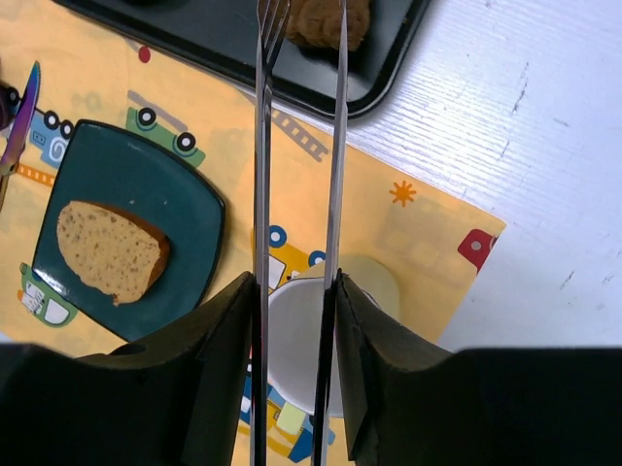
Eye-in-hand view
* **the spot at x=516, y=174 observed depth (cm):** 27.2
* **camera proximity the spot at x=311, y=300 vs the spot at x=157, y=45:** spot at x=311, y=300
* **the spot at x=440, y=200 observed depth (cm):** 28.7
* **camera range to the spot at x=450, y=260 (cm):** 29.2
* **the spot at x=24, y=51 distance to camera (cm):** 37.7
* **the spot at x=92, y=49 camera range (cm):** 35.4
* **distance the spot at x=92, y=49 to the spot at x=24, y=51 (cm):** 8.4
